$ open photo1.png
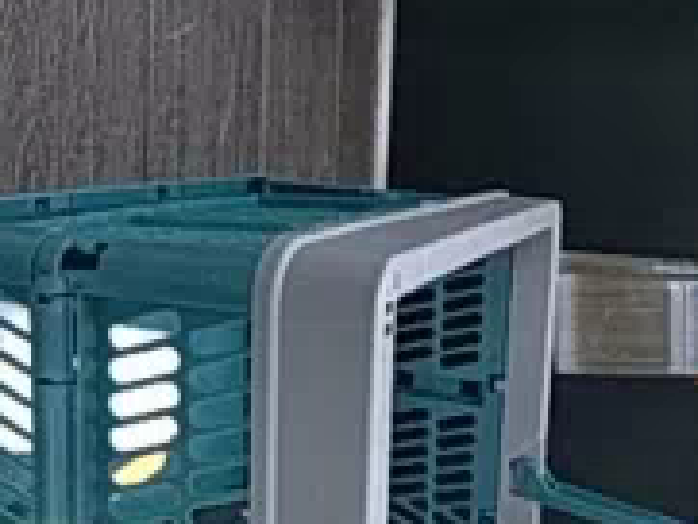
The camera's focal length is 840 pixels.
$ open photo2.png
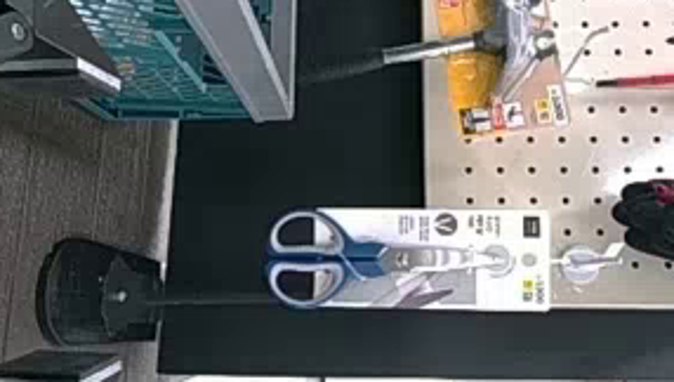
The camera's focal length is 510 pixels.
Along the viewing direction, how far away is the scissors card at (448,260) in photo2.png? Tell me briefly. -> Around 41.6 cm.
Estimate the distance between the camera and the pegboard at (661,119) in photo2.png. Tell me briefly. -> That's 47.7 cm.
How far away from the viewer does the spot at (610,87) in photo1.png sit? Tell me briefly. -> 46.5 cm or so.
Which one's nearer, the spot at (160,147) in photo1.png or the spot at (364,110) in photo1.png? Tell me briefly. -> Looks like the spot at (160,147) in photo1.png.
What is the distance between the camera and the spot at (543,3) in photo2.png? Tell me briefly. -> Close to 42.4 cm.
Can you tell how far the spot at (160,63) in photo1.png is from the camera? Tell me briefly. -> Maybe 36.0 cm.
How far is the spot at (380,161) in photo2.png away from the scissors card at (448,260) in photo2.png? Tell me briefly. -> Just about 15.4 cm.
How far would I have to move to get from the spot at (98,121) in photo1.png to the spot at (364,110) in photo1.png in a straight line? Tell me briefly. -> About 22.2 cm, straight-line.
